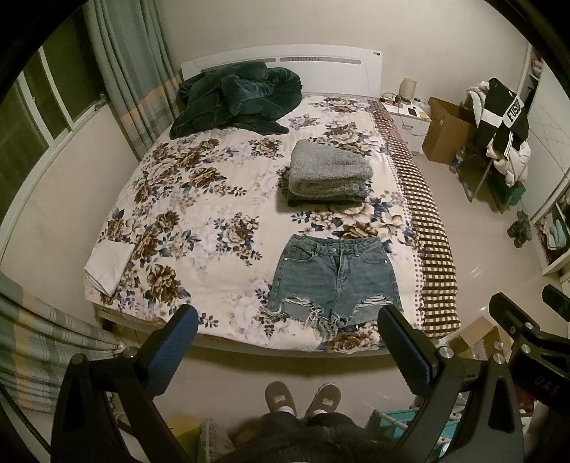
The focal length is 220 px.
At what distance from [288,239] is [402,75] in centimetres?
193.2

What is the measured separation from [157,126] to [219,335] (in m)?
1.749

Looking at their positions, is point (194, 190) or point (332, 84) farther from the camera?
point (332, 84)

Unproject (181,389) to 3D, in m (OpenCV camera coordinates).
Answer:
(-0.572, 0.814, 0.897)

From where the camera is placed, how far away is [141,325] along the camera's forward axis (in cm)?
74.0

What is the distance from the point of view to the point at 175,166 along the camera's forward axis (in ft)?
3.599

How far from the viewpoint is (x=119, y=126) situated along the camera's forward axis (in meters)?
1.098

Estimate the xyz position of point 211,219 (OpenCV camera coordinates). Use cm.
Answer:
(-31.4, -9.1, 88.2)

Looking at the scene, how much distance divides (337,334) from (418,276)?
1.213 feet

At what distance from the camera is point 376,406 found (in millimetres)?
819

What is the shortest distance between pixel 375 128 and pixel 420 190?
59.5 cm

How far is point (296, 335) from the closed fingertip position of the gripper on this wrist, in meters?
0.593

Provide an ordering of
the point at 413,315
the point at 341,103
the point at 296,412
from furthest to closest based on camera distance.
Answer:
the point at 341,103, the point at 296,412, the point at 413,315

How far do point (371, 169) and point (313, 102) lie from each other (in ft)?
3.645

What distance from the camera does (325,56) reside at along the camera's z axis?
1.323 meters

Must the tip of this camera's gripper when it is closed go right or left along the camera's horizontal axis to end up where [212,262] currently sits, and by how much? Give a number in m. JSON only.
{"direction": "left", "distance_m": 0.275}

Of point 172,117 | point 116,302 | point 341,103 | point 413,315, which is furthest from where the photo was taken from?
point 172,117

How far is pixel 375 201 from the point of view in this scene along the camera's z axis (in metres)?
0.871

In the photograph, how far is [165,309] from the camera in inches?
27.88

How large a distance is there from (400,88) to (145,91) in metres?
2.253

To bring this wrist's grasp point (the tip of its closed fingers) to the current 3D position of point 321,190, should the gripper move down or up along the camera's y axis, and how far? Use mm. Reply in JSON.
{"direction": "up", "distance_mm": 216}

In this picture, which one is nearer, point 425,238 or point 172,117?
point 425,238

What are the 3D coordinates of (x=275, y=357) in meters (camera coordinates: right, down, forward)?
(-0.048, 0.587, 0.996)

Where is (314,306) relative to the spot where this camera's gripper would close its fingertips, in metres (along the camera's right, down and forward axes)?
(0.097, 0.179, 0.563)

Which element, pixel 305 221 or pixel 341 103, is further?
pixel 341 103

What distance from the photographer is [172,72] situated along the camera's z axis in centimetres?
138.2

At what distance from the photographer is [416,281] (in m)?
0.692
